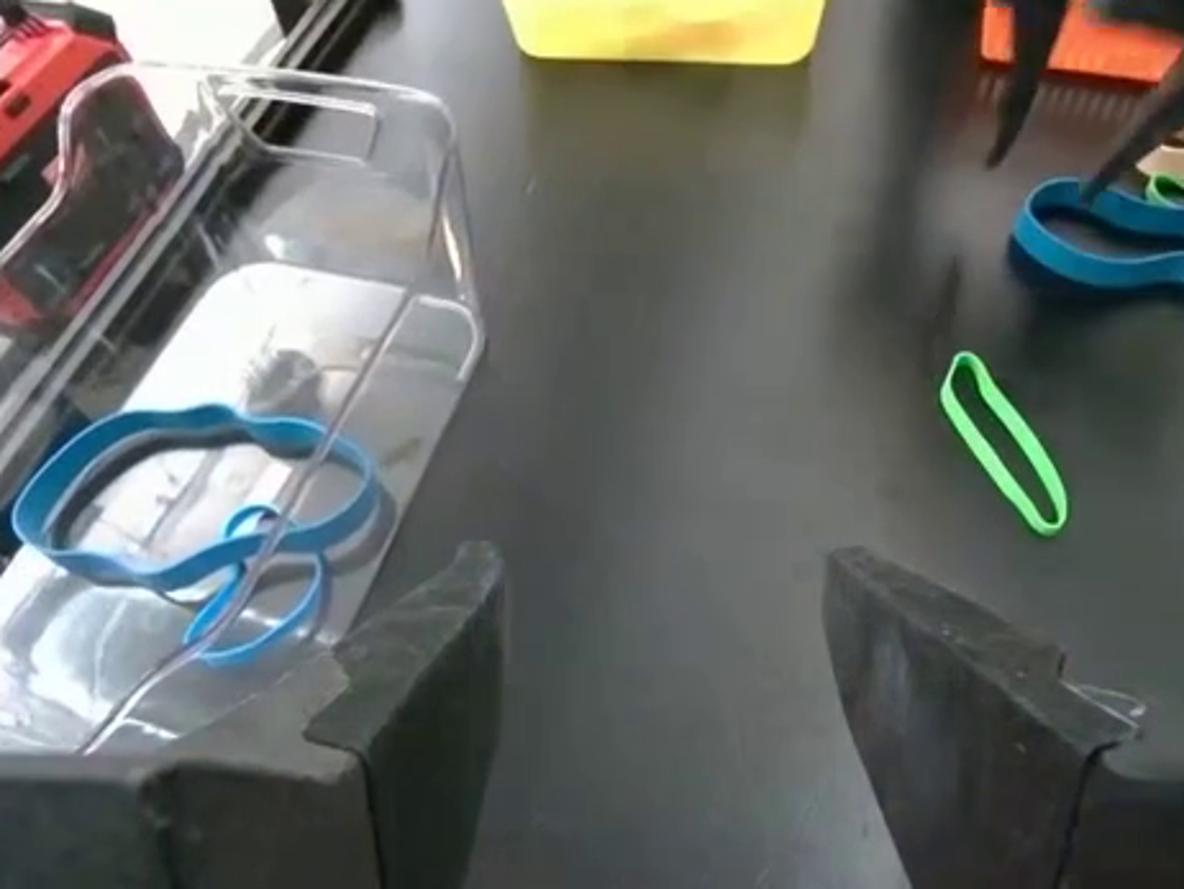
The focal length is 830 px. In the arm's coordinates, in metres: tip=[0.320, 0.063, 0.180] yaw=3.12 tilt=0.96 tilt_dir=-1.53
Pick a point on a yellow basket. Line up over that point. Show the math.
Yellow basket: at (590, 14)
Going straight down, the gripper lands at: (684, 829)
Offset right in the image ≈ -0.027 m
Offset up in the image ≈ 0.402 m
Image right, in the arm's axes = (cos(yaw), sin(yaw)) = (cos(3.12), sin(3.12)) = (-1.000, 0.022)
Image up, in the arm's axes = (-sin(yaw), cos(yaw)) = (-0.022, -1.000)
Move = offset right · image right + offset up · image up = -0.027 · (-1.000, 0.022) + 0.402 · (-0.022, -1.000) = (0.018, -0.403) m
New position = tip + move = (0.320, 0.063) + (0.018, -0.403) = (0.338, -0.340) m
Length of the move = √(0.018² + (-0.403)²) = 0.403 m
Already lined up (within 0.02 m)? 0.403 ≥ 0.02, so no
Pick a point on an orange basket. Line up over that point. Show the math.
Orange basket: at (1103, 52)
Going straight down, the gripper lands at: (684, 829)
Offset right in the image ≈ 0.232 m
Offset up in the image ≈ 0.348 m
Image right, in the arm's axes = (cos(yaw), sin(yaw)) = (cos(3.12), sin(3.12)) = (-1.000, 0.022)
Image up, in the arm's axes = (-sin(yaw), cos(yaw)) = (-0.022, -1.000)
Move = offset right · image right + offset up · image up = 0.232 · (-1.000, 0.022) + 0.348 · (-0.022, -1.000) = (-0.240, -0.343) m
New position = tip + move = (0.320, 0.063) + (-0.240, -0.343) = (0.080, -0.280) m
Length of the move = √((-0.240)² + (-0.343)²) = 0.419 m
Already lined up (within 0.02 m)? 0.419 ≥ 0.02, so no
